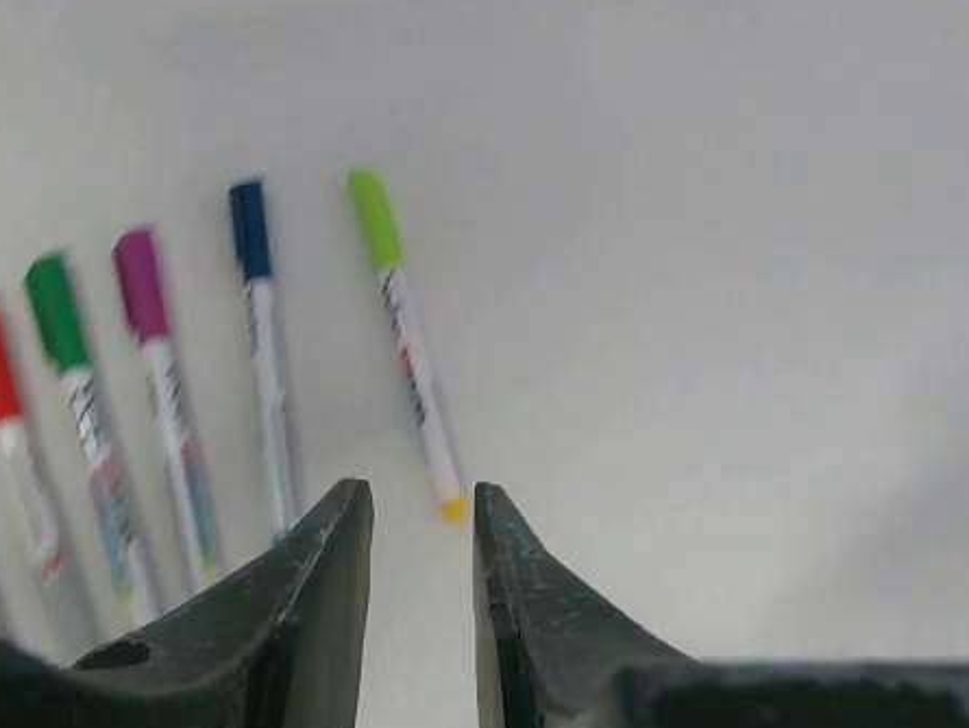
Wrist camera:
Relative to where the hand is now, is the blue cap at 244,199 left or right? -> left
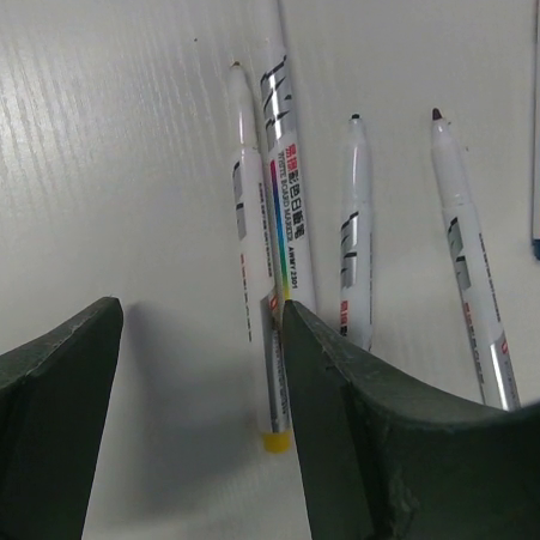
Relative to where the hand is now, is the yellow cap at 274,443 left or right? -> right
